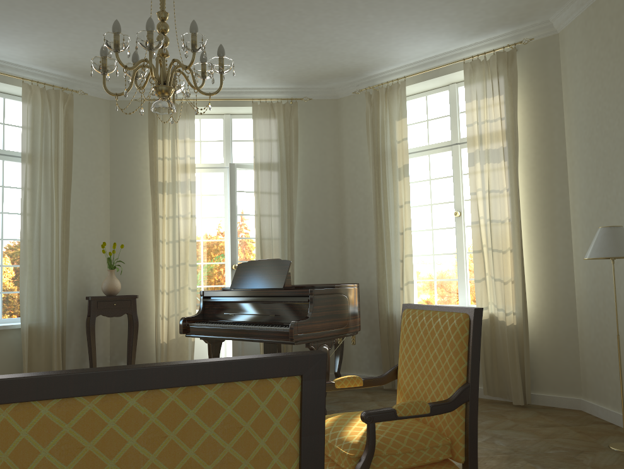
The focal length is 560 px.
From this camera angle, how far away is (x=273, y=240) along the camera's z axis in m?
6.69

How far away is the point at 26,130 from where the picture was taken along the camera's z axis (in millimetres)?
5915

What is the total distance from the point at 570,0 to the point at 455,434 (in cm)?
414

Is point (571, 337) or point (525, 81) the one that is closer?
point (571, 337)

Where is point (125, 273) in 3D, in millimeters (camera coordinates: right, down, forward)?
(-2227, 464, 6707)

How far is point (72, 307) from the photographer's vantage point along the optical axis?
6.33 m

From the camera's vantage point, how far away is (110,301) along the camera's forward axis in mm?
6194

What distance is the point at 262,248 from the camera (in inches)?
259

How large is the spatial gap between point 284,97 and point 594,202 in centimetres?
382

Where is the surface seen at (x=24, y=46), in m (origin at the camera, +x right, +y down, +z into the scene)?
(-2.83, -1.85, 5.53)

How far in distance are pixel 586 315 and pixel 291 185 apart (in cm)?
346

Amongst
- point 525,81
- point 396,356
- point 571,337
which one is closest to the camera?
point 571,337

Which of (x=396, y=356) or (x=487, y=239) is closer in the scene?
(x=487, y=239)

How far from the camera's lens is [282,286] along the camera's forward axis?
16.1ft

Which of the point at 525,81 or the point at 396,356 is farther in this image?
the point at 396,356

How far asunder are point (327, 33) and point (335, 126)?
1.71 metres

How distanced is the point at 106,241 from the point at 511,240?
15.0ft

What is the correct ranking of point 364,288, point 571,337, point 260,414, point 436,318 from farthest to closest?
point 364,288, point 571,337, point 436,318, point 260,414

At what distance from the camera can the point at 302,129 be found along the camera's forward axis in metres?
6.99

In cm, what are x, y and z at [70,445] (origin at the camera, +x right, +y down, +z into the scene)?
(-41, 36, 95)

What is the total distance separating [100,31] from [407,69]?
323cm

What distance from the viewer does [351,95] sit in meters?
6.90

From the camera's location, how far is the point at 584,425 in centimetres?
450
